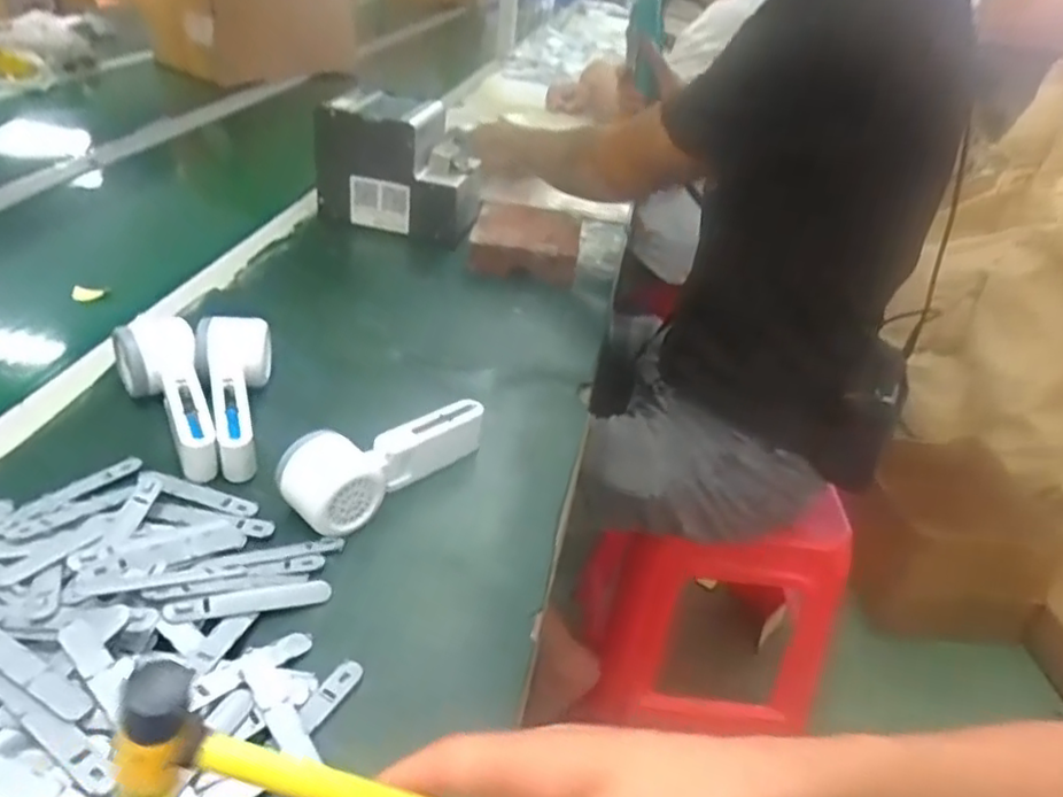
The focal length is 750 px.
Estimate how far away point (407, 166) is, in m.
0.910
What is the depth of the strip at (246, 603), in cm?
45.3
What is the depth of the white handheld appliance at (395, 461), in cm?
55.8
